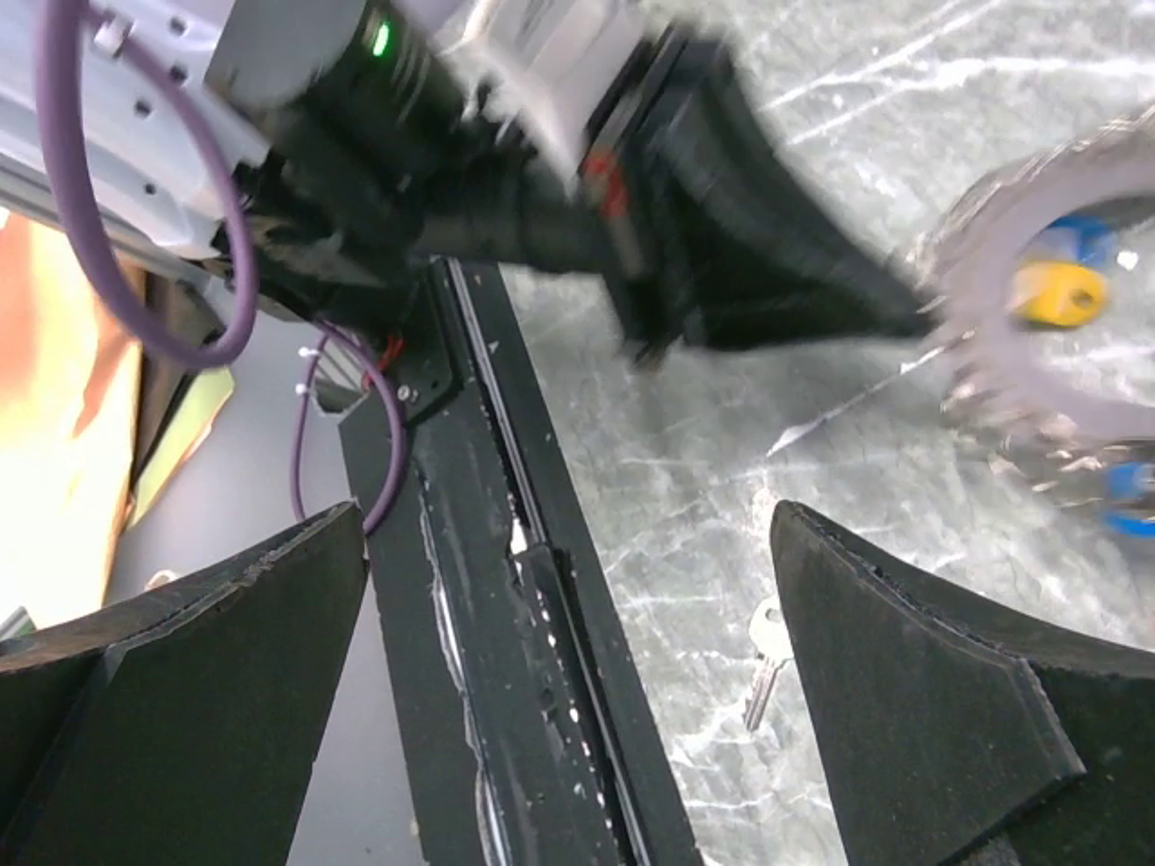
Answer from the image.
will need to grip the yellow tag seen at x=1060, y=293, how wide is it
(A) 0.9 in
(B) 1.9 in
(A)
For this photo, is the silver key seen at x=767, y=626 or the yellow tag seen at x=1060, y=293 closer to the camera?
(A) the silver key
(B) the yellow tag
(B)
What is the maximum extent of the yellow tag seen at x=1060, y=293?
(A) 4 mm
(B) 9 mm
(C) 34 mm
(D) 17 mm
(C)
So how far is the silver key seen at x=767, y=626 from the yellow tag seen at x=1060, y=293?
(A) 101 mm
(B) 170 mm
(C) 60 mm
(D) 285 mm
(B)
